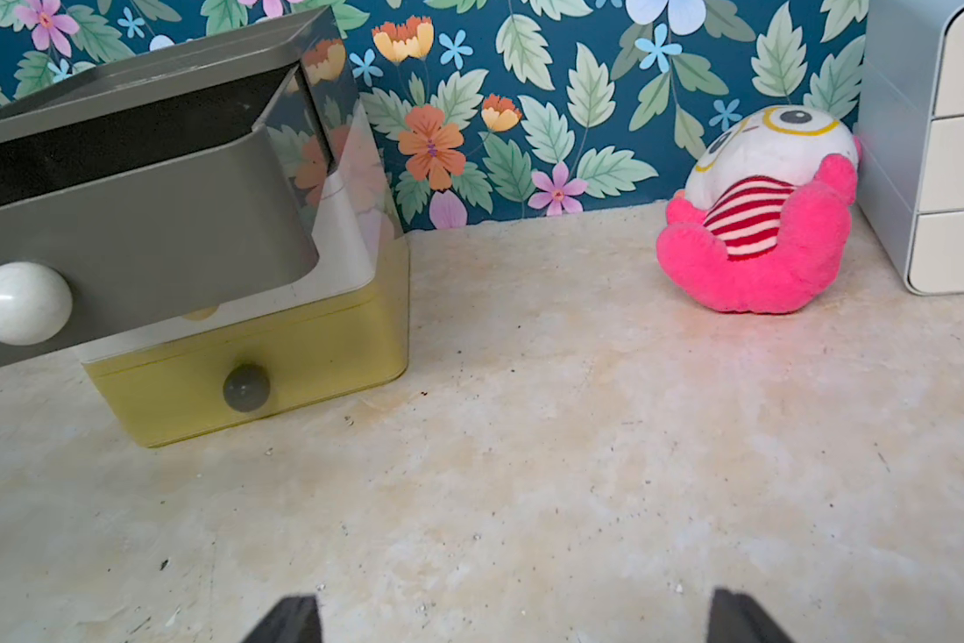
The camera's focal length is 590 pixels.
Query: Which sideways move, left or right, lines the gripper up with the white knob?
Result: Left.
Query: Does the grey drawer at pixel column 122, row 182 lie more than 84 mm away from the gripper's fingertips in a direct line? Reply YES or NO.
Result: YES.
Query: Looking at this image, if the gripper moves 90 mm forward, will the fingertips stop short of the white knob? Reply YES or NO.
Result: YES.
